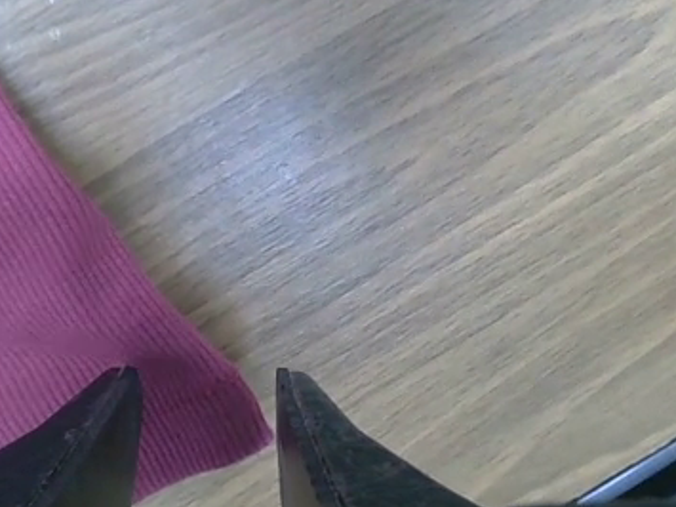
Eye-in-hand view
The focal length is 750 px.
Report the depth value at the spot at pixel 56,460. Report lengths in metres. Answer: About 0.090 metres.
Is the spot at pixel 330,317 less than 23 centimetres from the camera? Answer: yes
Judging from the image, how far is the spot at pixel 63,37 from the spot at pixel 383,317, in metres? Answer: Around 0.093 metres.
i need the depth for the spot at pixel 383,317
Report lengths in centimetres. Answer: I'd estimate 17.7 centimetres.
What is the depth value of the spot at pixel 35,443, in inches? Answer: The camera is 3.8 inches from the spot at pixel 35,443.
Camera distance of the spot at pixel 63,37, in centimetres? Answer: About 13.7 centimetres from the camera.
